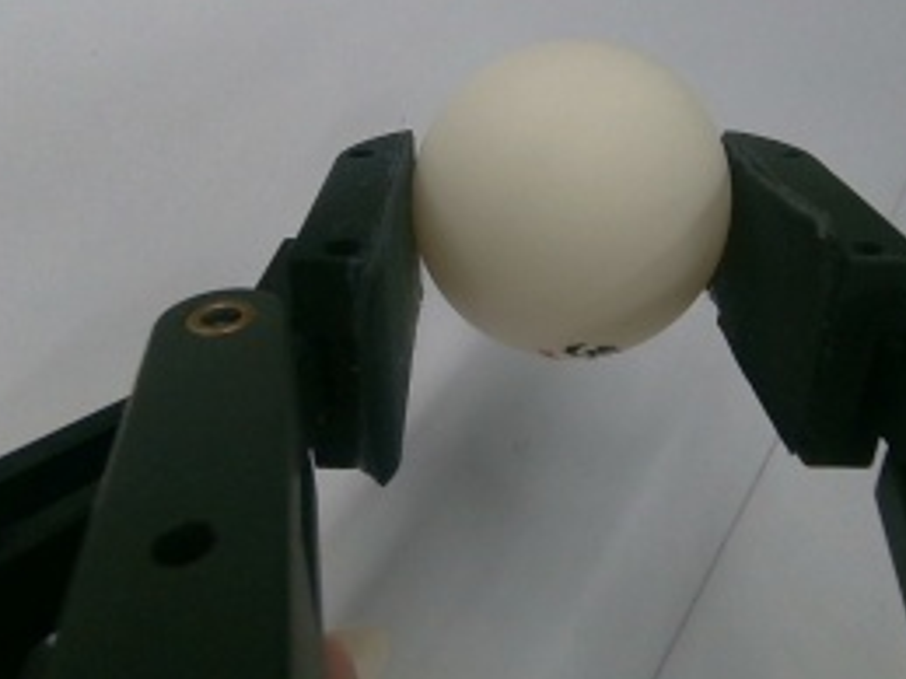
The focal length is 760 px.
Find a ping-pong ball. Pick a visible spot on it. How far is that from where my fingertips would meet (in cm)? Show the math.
Where the fingertips would meet: at (549, 229), depth ≈ 10.8 cm
Ping-pong ball: at (571, 166), depth ≈ 7.9 cm
Forward = object depth - fingertip depth = 7.9 - 10.8 = -2.9 cm
Right of the fingertips ≈ 0.1 cm
Down from the fingertips ≈ -0.5 cm
Straight-line distance = √(forward² + right² + down²) = √((-2.9)² + 0.1² + (-0.5)²) = 2.9 cm
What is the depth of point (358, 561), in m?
0.127
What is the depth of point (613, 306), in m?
0.083
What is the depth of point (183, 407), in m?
0.063
